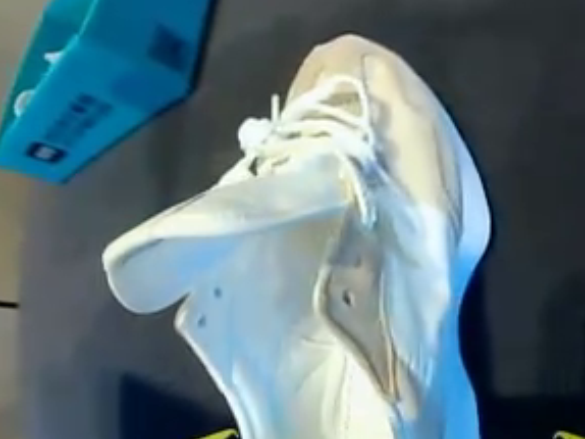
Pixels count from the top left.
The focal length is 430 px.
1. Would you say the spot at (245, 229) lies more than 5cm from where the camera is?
yes
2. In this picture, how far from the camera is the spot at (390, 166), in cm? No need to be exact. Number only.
19
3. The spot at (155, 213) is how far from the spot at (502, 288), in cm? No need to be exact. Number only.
33
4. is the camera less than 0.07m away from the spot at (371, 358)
no
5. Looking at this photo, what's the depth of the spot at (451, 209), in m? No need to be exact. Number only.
0.19
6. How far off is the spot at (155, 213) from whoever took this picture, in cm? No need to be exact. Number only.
42
